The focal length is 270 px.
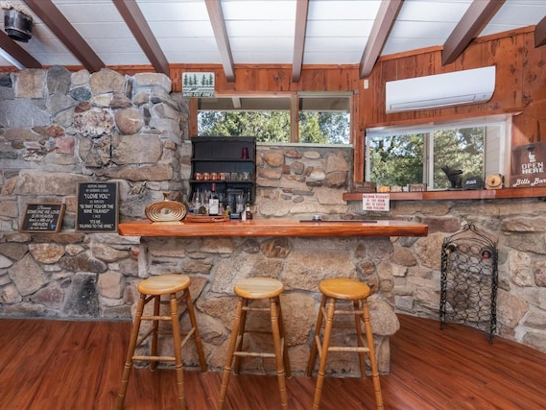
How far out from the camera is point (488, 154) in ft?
8.33

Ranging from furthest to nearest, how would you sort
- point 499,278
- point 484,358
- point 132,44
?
point 132,44 → point 499,278 → point 484,358

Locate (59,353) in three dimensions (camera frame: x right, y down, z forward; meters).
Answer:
(-1.59, 1.11, 2.06)

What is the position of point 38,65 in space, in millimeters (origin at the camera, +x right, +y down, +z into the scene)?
(-2545, -1516, 3008)

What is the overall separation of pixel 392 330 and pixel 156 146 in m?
2.55

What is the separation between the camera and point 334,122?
3.06m

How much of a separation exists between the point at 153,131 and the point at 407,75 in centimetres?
263

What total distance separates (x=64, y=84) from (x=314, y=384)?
346 centimetres

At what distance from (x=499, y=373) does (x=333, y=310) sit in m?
1.37

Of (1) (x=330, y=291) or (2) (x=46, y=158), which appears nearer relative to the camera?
(1) (x=330, y=291)

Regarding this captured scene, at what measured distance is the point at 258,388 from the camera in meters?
1.64

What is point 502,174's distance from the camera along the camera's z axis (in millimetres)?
2435

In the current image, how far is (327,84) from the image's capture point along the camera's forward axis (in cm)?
298

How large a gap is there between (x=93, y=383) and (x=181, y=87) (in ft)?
9.09

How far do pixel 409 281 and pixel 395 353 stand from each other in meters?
0.91

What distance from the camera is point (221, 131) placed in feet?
10.3

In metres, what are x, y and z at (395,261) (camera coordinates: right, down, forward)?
(1.27, 0.59, 2.75)

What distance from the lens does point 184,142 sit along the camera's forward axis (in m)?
3.01

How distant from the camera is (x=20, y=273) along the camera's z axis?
2.69 metres

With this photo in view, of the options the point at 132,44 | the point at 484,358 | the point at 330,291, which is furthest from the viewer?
the point at 132,44

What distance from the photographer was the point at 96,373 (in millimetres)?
1831

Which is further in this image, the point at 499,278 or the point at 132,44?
the point at 132,44

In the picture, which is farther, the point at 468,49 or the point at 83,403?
the point at 468,49
